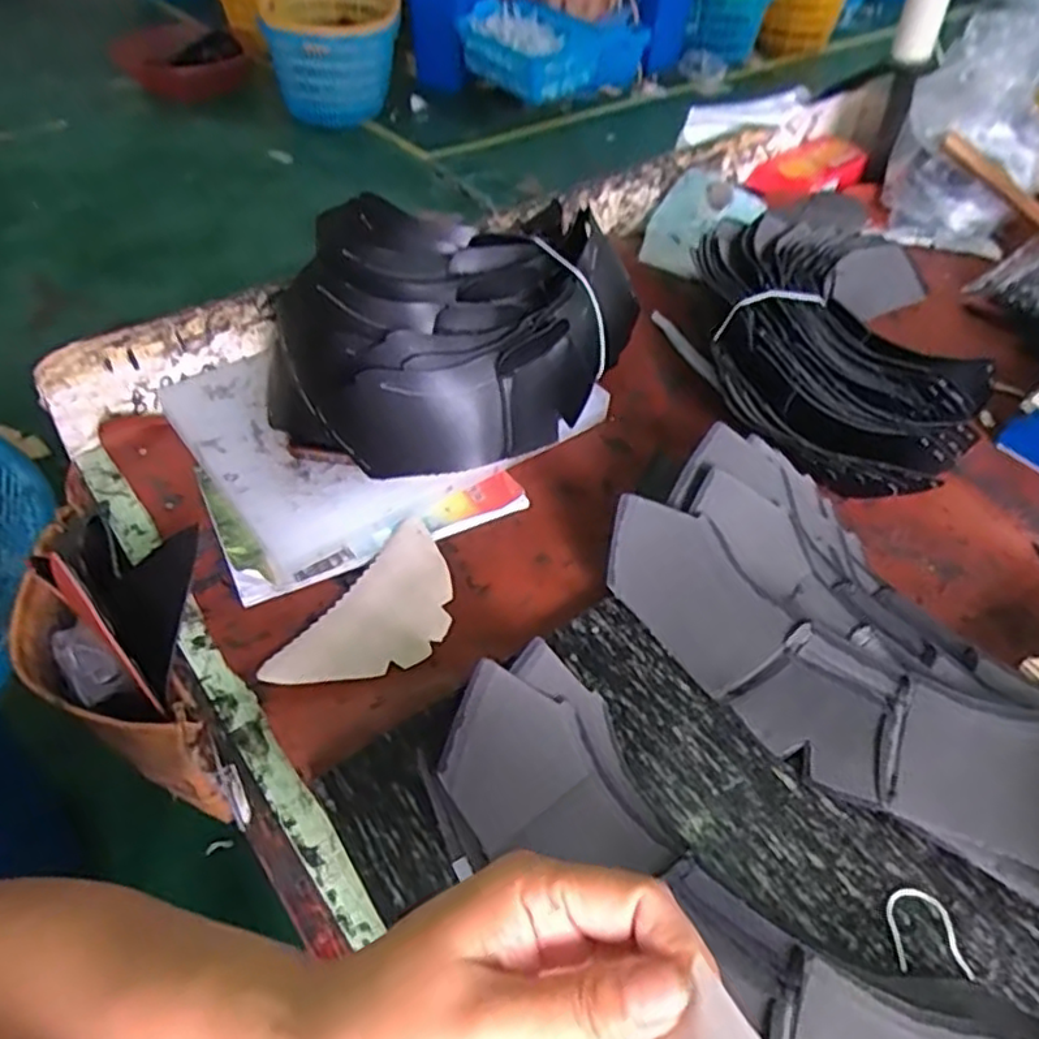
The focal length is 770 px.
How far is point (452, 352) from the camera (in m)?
0.538
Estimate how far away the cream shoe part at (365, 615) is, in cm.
49.9
